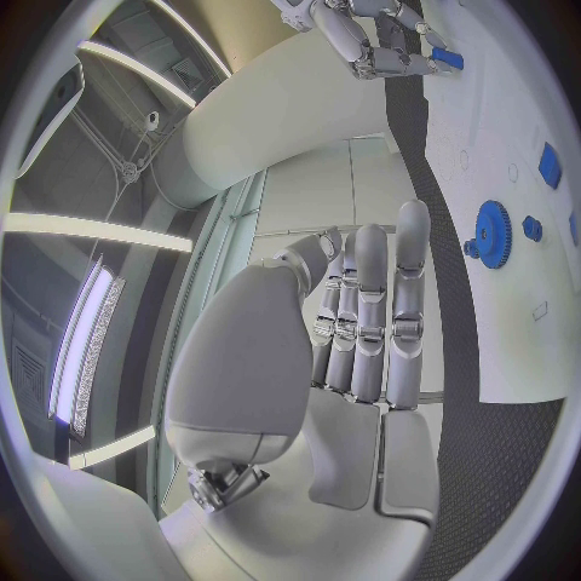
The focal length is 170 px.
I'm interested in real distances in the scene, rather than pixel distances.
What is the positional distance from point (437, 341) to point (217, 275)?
1.954m

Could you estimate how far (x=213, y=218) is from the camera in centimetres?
167.1

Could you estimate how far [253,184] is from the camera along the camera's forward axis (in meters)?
1.962

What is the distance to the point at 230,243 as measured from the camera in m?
1.773

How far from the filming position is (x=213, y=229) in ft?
5.503

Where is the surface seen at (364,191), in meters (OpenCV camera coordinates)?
(0.568, -0.636, 1.143)

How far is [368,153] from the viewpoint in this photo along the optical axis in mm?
1246

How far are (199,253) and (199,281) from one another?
23.6 cm

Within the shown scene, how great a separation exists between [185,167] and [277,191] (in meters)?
0.919

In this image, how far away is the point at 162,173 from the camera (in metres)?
1.194

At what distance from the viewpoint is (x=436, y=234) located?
26.9 cm

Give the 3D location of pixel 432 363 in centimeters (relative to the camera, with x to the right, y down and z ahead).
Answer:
(77.8, 31.9, 69.2)

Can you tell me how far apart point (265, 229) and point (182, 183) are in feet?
3.170

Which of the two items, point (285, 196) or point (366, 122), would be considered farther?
point (285, 196)

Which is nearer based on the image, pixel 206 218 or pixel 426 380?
pixel 426 380

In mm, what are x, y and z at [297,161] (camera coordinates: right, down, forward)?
(43, -1104, 1538)

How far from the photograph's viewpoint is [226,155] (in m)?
1.124

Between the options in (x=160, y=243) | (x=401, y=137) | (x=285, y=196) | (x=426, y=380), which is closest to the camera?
(x=401, y=137)

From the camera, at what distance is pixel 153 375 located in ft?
3.928

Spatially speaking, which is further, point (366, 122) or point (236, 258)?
point (236, 258)

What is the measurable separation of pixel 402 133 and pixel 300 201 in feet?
3.503

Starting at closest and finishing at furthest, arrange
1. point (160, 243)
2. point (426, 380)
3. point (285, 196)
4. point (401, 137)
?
point (401, 137) < point (426, 380) < point (160, 243) < point (285, 196)

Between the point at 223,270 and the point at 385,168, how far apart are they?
177.3 centimetres
